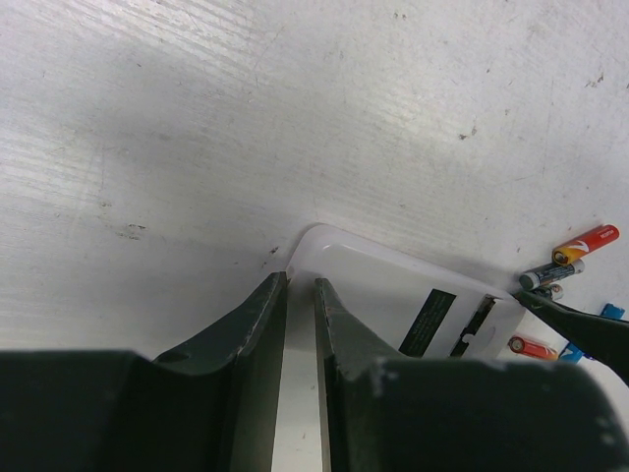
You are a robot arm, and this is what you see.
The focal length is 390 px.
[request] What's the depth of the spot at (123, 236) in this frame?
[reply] 13.3 centimetres
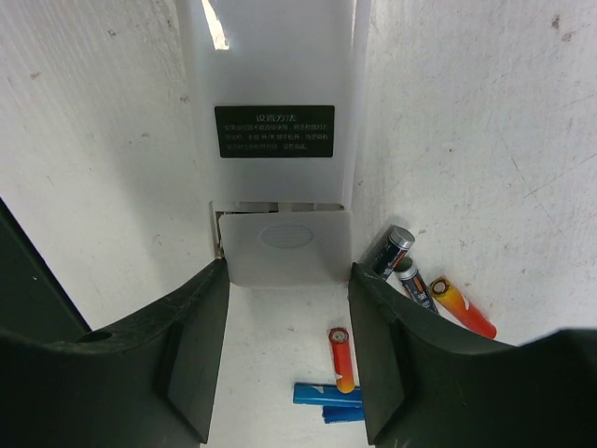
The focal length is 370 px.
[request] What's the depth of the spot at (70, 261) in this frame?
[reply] 17.0 centimetres
